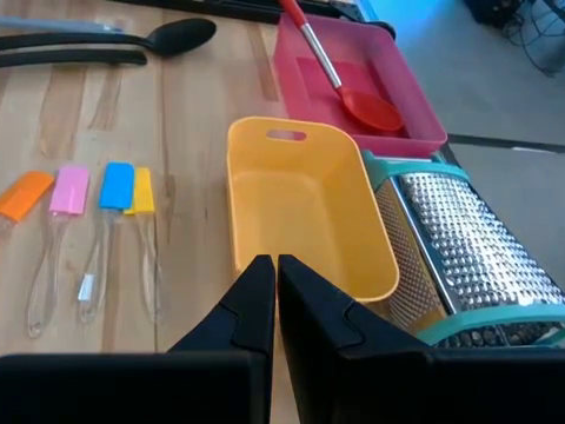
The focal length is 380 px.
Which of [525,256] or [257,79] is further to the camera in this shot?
[257,79]

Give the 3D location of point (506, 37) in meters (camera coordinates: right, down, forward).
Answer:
(1.769, -1.387, 3.195)

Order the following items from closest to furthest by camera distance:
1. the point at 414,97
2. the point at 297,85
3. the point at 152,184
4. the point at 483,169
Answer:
the point at 152,184, the point at 297,85, the point at 414,97, the point at 483,169

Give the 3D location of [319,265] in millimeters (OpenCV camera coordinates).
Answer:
(38, 57, 418)

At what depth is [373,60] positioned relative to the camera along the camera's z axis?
2.167ft

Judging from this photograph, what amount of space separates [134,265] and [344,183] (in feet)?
0.783

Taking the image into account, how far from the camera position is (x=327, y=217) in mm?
453

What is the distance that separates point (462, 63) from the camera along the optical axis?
8.992 feet

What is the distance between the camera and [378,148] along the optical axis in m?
0.481

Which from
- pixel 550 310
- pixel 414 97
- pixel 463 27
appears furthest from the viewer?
pixel 463 27

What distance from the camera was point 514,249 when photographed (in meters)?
0.372

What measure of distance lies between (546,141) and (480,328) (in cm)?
255.2

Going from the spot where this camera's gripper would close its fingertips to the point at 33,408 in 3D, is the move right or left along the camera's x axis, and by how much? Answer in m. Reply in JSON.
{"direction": "left", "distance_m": 0.023}

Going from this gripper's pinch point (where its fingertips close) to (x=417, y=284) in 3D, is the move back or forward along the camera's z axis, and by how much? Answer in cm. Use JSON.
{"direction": "forward", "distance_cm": 24.4}

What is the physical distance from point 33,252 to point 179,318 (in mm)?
149

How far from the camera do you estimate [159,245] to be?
0.377 metres

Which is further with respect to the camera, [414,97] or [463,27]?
[463,27]

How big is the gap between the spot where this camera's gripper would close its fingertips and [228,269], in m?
0.286

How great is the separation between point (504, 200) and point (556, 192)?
15.35 inches

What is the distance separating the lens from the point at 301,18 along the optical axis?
555 millimetres

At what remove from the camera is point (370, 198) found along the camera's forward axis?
1.289ft

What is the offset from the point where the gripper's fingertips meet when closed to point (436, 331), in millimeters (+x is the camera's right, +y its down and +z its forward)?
(120, 76, 204)

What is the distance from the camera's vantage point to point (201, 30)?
54.6cm

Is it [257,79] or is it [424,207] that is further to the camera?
[257,79]

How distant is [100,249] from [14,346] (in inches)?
4.22

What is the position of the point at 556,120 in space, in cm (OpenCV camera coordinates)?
(174.9, -58.6, 262.1)

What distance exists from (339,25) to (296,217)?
35.6 cm
